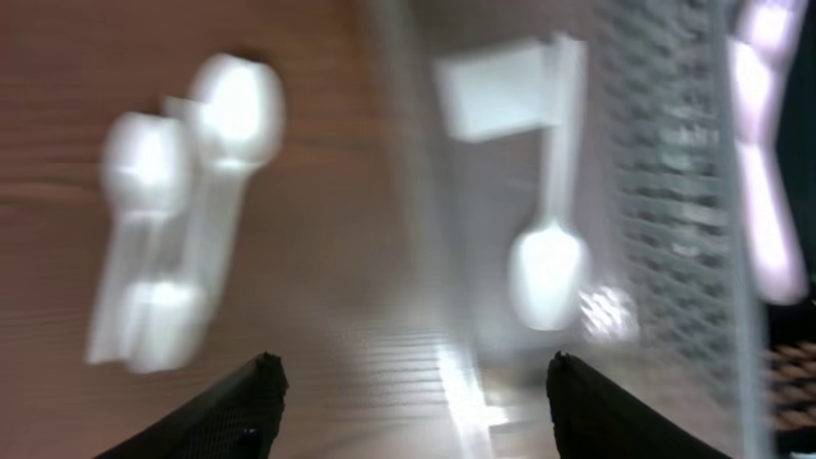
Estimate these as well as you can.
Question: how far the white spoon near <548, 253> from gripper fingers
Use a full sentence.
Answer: The white spoon near <548, 253> is located 18.6 centimeters from the end effector's fingertips.

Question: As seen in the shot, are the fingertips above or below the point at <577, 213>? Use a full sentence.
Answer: In the shot, the fingertips are below the point at <577, 213>.

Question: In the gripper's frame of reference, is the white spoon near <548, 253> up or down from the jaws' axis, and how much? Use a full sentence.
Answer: For the arm to point straight at the white spoon near <548, 253>, its up/down shift in the tool frame is 5.5 centimeters down.

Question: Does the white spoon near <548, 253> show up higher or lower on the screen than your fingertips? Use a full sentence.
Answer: In the frame, the white spoon near <548, 253> appears higher than the fingertips.

